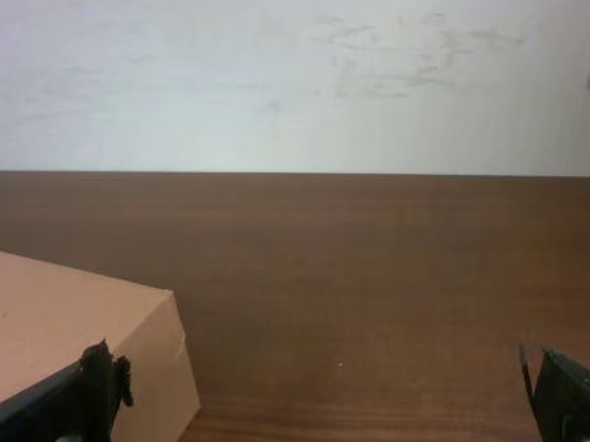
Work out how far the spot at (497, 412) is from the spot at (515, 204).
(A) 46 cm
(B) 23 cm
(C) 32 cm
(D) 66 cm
C
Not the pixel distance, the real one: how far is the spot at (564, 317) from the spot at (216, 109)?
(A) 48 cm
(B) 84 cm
A
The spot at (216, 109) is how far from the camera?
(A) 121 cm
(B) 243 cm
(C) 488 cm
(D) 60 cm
D
